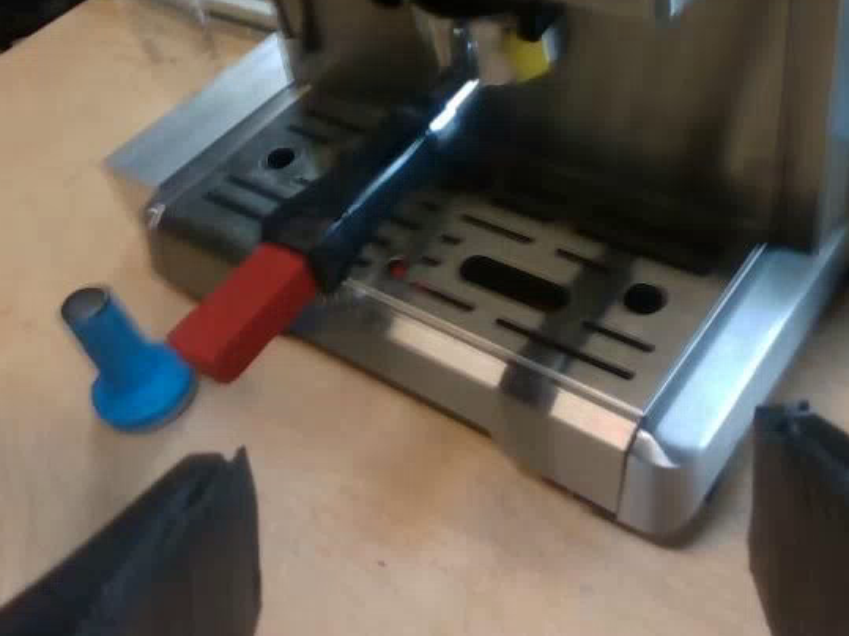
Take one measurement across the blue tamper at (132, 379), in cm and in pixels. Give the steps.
Actual size ≈ 7.4 cm
Opposite edges: (62, 309), (172, 419)
Size in pixels = √((172 − 62)² + (419 − 309)²) = 156 px
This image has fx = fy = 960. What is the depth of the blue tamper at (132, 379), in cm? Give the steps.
Depth = focal length × actual size / size in pixels = 960 × 7.4 / 156 = 45.5 cm
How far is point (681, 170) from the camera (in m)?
0.428
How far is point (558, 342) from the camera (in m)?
0.395
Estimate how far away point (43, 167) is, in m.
0.648
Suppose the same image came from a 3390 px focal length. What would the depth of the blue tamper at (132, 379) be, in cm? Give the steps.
Depth = focal length × actual size / size in pixels = 3390 × 7.4 / 156 = 160.8 cm
